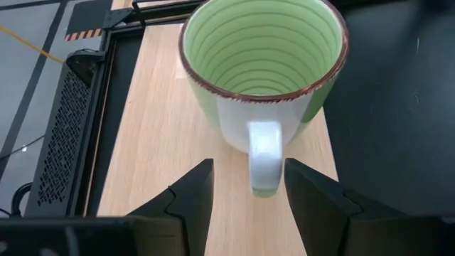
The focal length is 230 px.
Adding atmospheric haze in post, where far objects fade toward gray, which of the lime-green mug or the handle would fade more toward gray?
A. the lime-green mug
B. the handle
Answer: A
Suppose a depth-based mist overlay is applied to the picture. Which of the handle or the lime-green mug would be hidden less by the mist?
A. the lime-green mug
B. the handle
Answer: B
